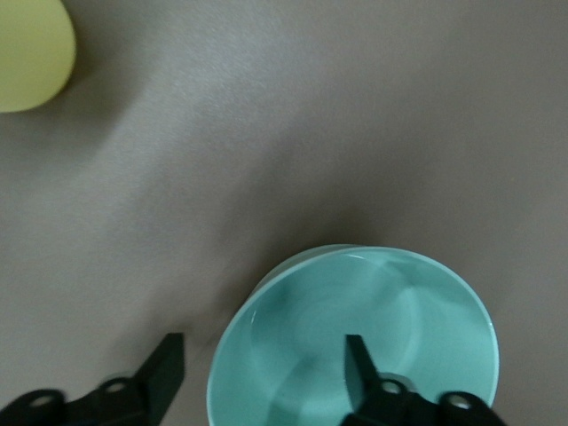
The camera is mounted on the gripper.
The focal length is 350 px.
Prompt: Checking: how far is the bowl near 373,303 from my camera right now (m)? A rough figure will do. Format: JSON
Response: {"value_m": 0.18}

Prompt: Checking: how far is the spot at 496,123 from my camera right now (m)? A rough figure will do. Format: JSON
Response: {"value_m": 0.17}

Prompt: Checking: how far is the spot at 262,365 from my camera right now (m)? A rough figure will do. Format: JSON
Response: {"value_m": 0.17}

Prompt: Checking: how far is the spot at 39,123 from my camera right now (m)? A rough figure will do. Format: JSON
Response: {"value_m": 0.14}

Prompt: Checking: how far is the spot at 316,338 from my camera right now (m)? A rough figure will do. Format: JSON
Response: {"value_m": 0.18}

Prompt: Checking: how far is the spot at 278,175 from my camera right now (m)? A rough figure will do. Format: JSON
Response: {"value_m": 0.16}

